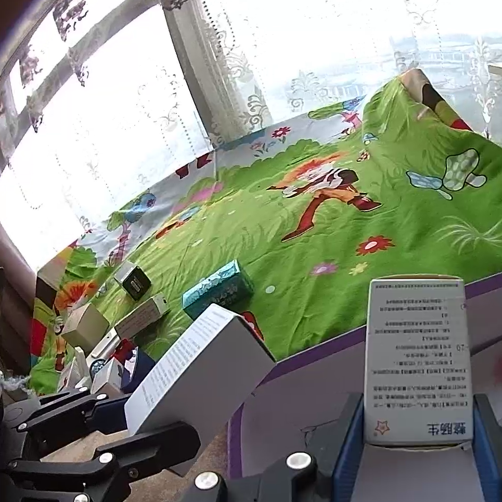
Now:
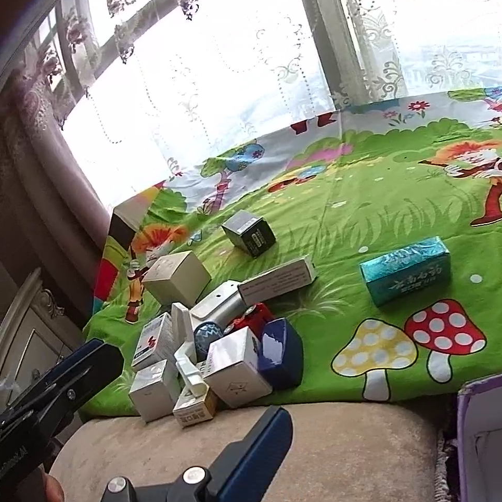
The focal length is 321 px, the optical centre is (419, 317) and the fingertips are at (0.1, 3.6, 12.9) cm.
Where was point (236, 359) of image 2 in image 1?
[104, 382]
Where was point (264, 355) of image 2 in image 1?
[124, 376]
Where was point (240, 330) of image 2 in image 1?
[110, 360]
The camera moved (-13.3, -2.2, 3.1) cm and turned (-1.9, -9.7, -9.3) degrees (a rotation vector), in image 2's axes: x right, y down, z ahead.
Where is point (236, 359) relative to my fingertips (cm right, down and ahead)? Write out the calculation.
In image 1: (104, 382)
Lens distortion: too large to triangulate
Depth ≈ 19.7 cm
Right of the camera ≈ -12.8 cm
Down from the camera ≈ 3.0 cm
Offset = (right, down, depth) - fingertips = (-12.8, 3.0, 19.7) - (0.1, 3.6, 12.9) = (-12.9, -0.6, 6.8) cm
Would closing now pinch that exact spot? no
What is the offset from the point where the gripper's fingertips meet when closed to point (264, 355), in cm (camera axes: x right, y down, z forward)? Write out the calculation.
In image 1: (124, 376)
Lens distortion: too large to triangulate
Depth ≈ 21.9 cm
Right of the camera ≈ -11.6 cm
Down from the camera ≈ 2.8 cm
Offset = (right, down, depth) - fingertips = (-11.6, 2.8, 21.9) - (0.1, 3.6, 12.9) = (-11.7, -0.8, 9.0) cm
Would closing now pinch that exact spot? no
